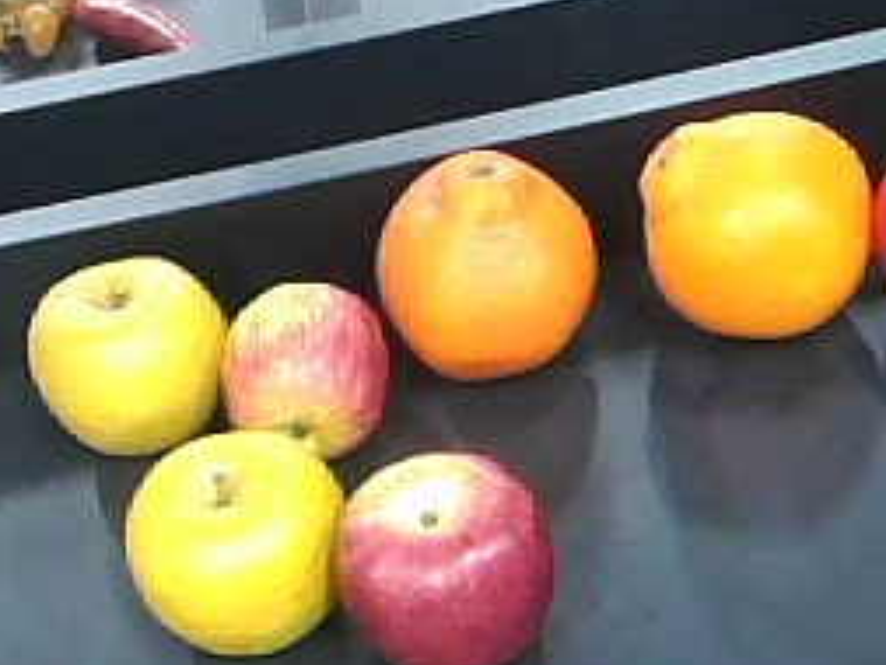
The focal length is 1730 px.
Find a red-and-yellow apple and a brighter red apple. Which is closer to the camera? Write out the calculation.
Red-and-yellow apple: pixel (309, 348), depth ≈ 67.7 cm
Brighter red apple: pixel (450, 565), depth ≈ 58.3 cm
Depths: 58.3 < 67.7
Answer: brighter red apple
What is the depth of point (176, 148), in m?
0.831
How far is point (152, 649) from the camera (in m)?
0.655
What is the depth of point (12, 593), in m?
0.686
